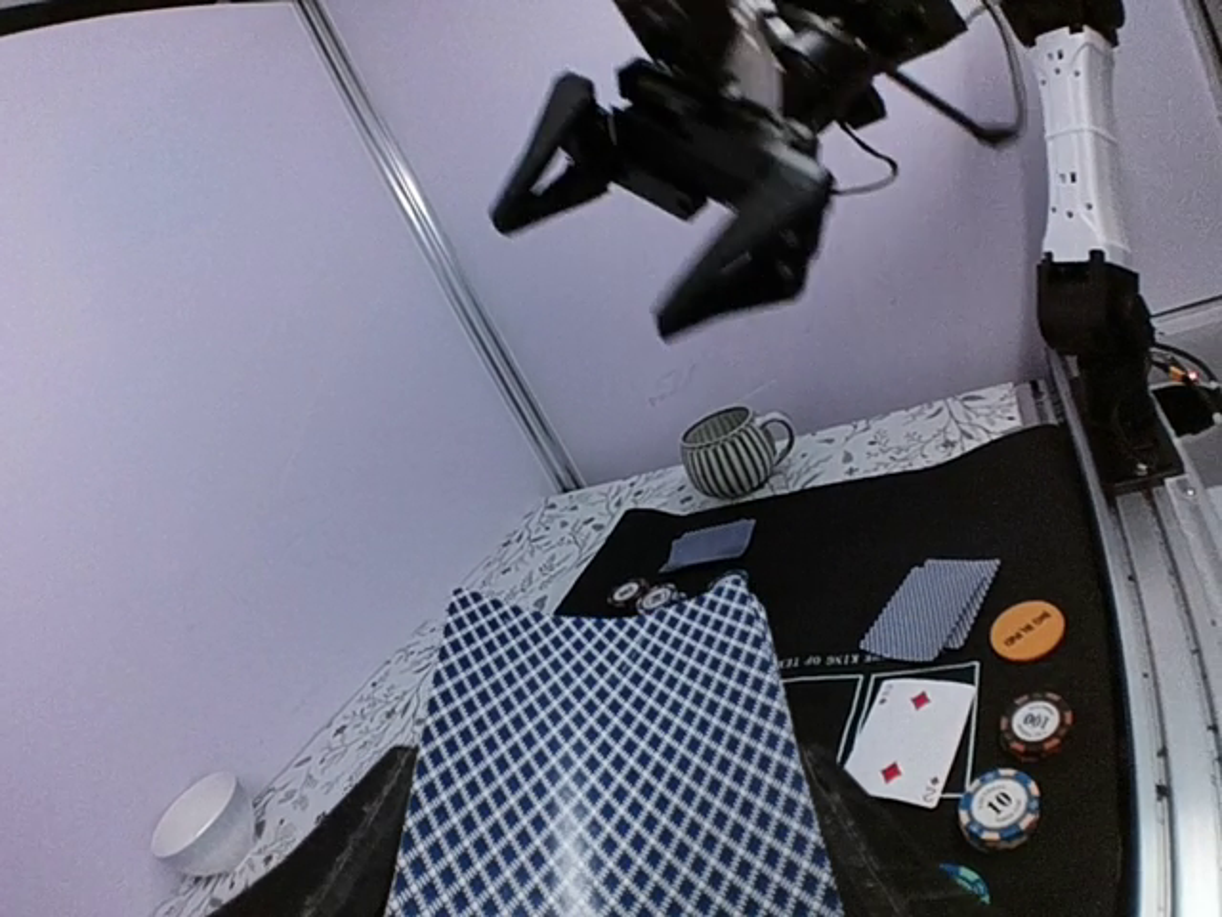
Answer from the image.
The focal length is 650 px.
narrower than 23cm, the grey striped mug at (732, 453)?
yep

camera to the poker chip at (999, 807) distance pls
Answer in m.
0.233m or so.

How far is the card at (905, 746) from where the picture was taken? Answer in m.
About 0.310m.

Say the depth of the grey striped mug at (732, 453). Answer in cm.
About 68.3cm.

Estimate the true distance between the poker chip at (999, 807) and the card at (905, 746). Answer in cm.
Just about 7.9cm.

